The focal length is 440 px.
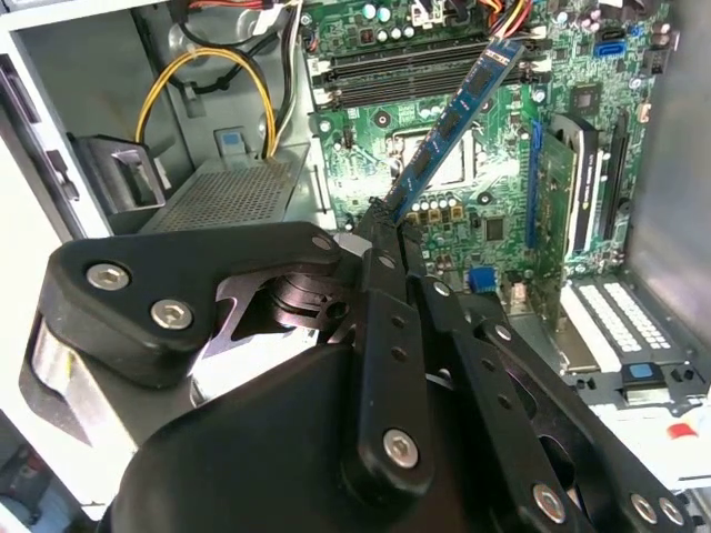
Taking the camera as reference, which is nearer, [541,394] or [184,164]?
[541,394]

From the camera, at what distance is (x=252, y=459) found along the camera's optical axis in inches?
2.37

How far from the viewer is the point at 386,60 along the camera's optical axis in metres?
0.30

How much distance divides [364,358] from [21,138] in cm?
18.9

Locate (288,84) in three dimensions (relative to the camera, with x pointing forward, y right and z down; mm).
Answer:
(313, -46, -128)

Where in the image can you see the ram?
(454, 124)

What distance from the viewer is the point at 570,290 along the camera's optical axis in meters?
0.39

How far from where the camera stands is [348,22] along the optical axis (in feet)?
0.95

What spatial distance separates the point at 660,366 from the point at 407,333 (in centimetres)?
28.6

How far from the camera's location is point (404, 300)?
0.369 feet

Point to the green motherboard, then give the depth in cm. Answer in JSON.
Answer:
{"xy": [500, 212], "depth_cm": 36.4}

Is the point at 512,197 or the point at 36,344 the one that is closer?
the point at 36,344

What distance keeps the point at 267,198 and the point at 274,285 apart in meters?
0.16

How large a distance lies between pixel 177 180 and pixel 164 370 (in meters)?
0.28

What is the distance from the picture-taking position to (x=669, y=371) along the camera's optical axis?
0.29 m

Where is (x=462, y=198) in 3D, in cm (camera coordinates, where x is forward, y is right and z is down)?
(35.8, 8.8, -5.4)

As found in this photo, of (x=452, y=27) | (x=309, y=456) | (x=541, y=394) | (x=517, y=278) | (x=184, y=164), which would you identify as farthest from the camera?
(x=517, y=278)

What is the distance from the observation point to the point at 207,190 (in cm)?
29.3

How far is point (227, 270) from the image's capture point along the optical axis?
88mm
